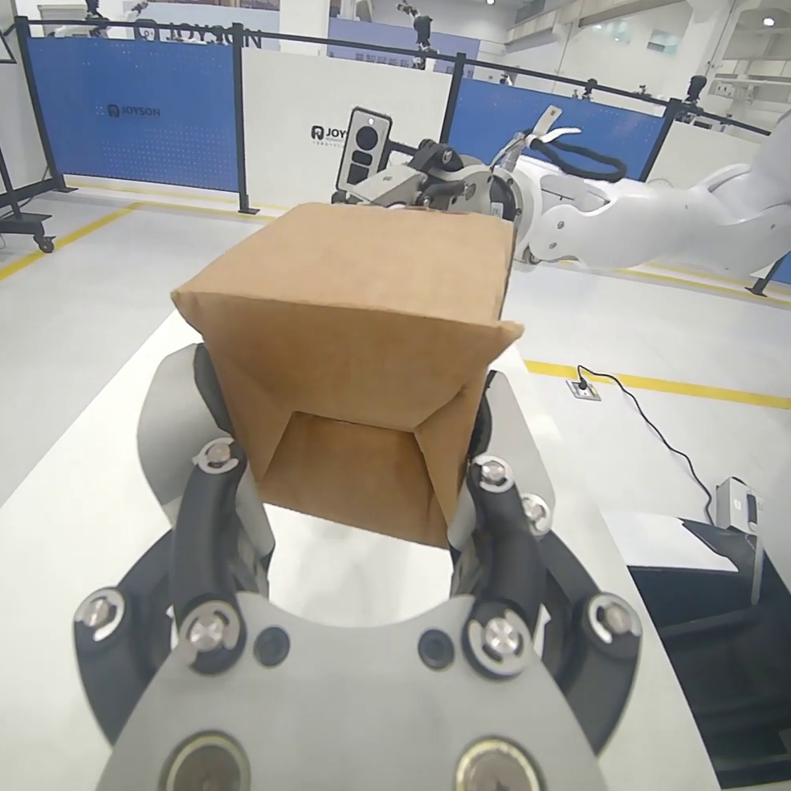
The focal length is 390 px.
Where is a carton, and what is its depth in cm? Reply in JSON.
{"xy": [355, 308], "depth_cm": 8.3}
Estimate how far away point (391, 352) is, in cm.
8.7
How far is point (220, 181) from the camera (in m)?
2.894
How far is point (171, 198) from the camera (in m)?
3.004
